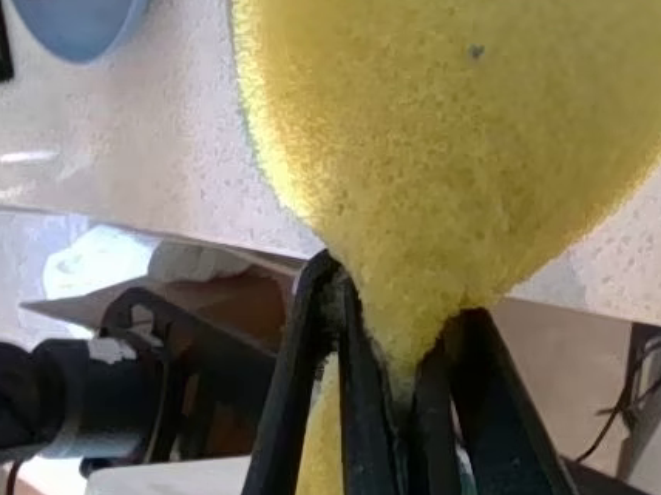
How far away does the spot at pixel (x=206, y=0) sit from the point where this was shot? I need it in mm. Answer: 586
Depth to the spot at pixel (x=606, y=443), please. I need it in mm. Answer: 1239
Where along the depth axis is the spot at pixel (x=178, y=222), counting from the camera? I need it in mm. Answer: 660
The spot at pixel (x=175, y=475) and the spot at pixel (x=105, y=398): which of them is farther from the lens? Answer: spot at pixel (x=105, y=398)
